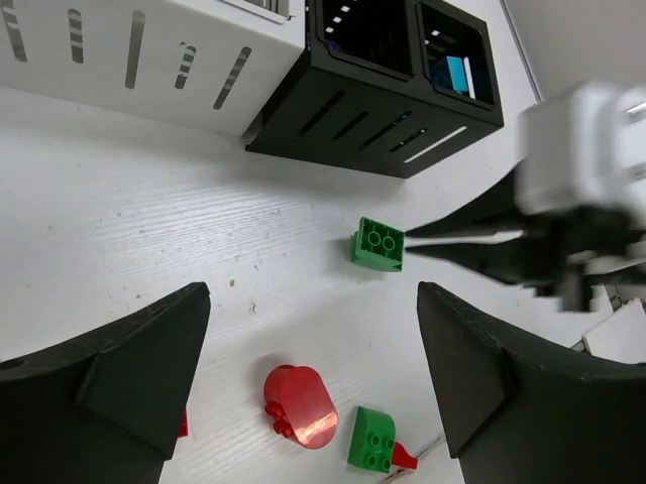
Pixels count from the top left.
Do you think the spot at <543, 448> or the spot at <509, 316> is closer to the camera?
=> the spot at <543, 448>
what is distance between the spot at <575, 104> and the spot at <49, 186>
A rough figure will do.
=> 31 cm
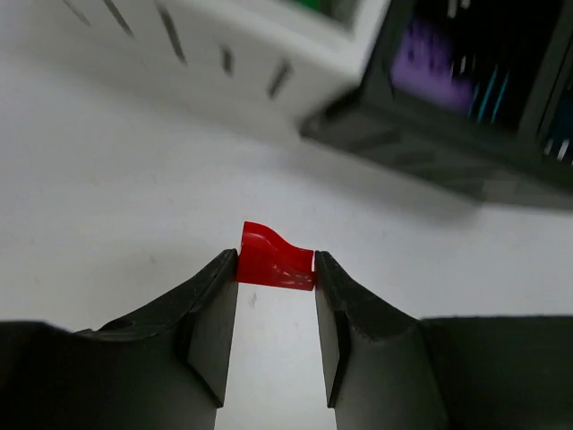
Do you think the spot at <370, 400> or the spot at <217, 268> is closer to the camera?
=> the spot at <370, 400>
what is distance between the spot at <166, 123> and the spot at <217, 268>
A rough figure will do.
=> 20 cm
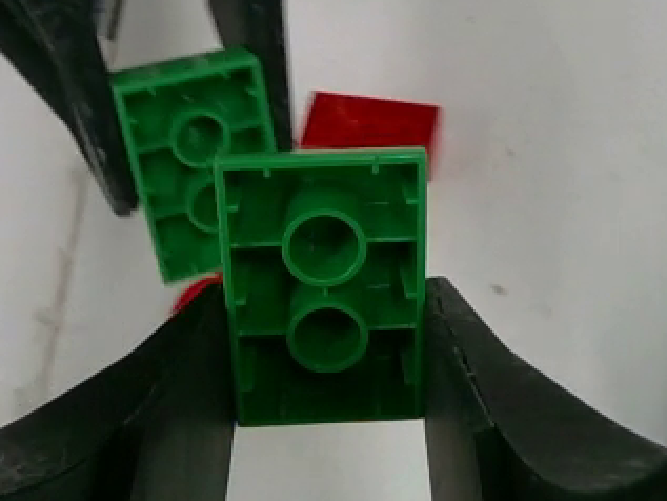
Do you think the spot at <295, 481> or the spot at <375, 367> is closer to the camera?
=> the spot at <375, 367>
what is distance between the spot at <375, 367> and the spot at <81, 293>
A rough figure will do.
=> 29 cm
